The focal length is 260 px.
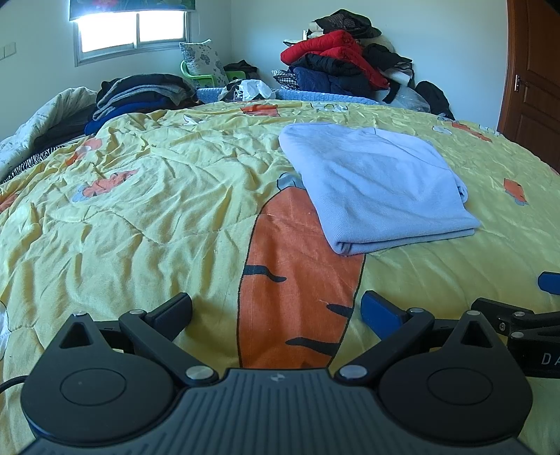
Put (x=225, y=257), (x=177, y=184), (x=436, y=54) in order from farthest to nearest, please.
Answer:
1. (x=436, y=54)
2. (x=177, y=184)
3. (x=225, y=257)

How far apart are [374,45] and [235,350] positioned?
76.06 inches

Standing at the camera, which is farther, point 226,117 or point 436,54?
point 436,54

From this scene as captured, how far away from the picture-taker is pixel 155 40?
162.0 cm

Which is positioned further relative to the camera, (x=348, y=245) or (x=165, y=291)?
(x=348, y=245)

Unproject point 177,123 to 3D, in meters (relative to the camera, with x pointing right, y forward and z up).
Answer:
(-0.211, 0.490, 0.229)

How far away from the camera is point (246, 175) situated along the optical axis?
26.4 centimetres

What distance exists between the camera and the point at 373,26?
151.3 cm

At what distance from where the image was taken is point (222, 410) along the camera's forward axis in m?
0.046

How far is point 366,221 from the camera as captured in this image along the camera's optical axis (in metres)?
0.187

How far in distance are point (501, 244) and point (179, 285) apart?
0.278 m

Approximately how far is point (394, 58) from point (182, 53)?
5.302ft

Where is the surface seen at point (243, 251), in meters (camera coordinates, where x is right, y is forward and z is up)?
(-0.024, 0.182, -0.013)

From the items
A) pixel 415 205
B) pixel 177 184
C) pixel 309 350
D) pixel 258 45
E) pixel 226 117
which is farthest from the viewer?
pixel 258 45

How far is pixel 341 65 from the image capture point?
4.175 ft

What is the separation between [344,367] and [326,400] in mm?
14

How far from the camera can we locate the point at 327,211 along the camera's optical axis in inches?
7.68

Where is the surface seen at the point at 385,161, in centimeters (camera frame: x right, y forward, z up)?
(11.2, 24.9, 7.4)

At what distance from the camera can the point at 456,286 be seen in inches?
5.95

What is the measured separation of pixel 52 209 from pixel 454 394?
371mm

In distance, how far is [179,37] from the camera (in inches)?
70.43

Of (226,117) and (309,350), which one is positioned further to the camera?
(226,117)

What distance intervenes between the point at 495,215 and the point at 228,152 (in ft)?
1.109
